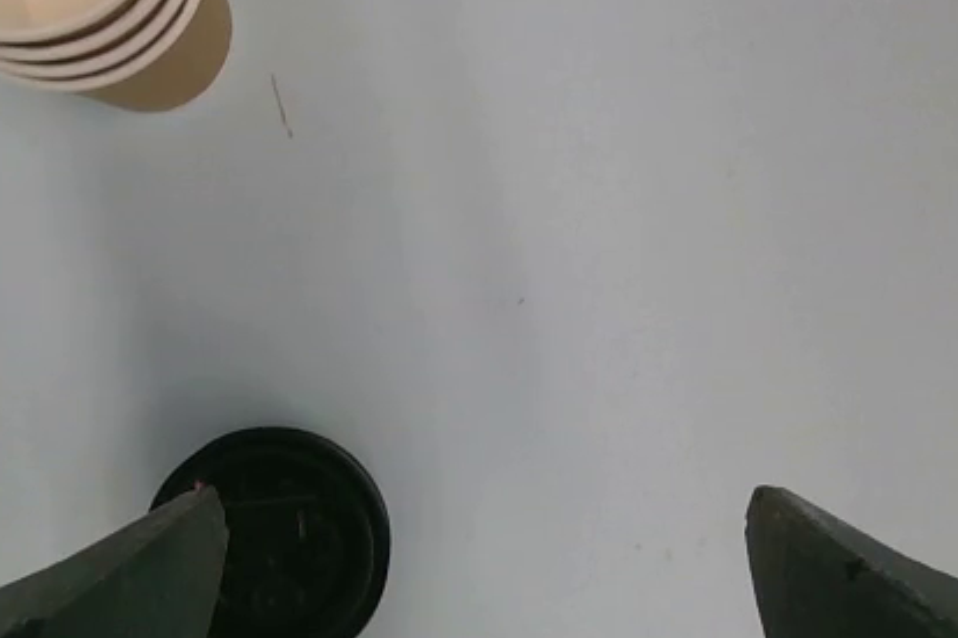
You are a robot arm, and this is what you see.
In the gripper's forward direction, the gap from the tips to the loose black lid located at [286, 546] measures 3.9 in.
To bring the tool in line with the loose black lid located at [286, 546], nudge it left.
